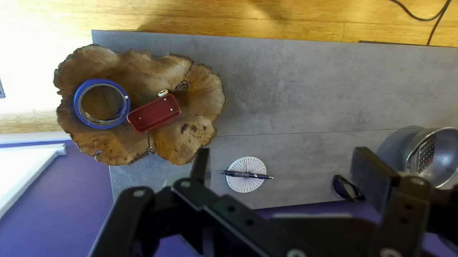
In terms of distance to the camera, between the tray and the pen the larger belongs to the pen.
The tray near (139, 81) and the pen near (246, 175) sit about 33.6 centimetres from each other.
